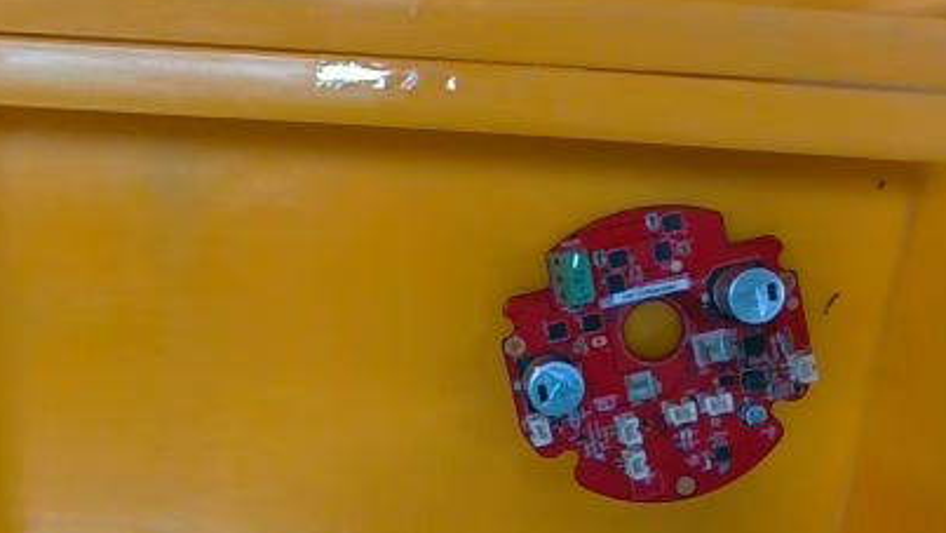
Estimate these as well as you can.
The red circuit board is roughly 3.6 in across.
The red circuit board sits 11.2 in from the camera.
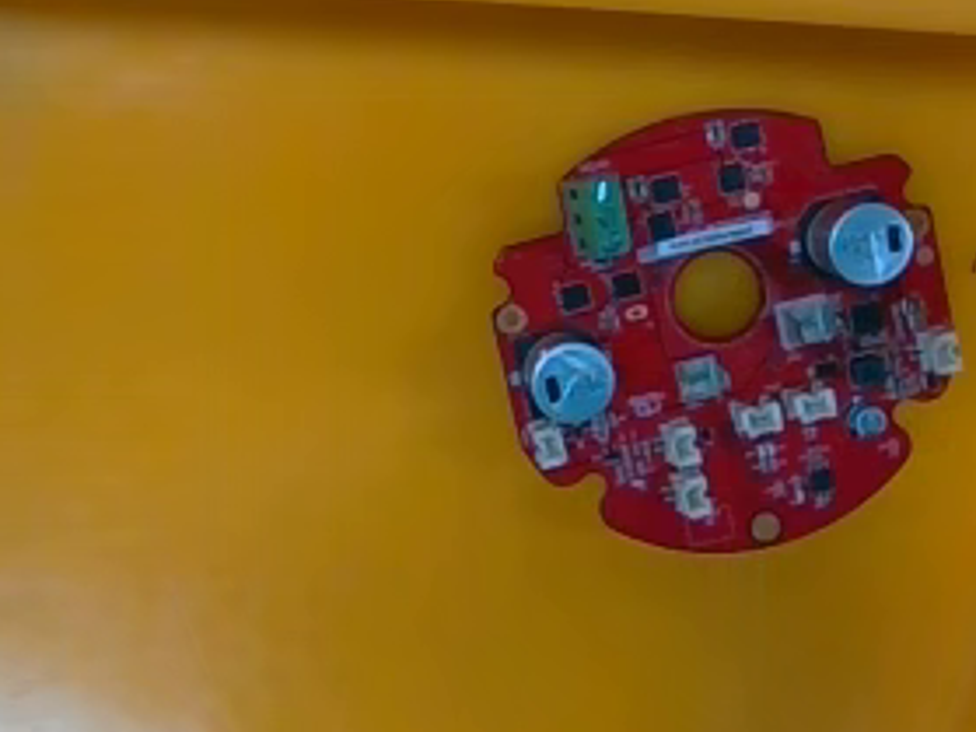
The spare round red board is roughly 3.6 in across.
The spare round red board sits 11.2 in from the camera.
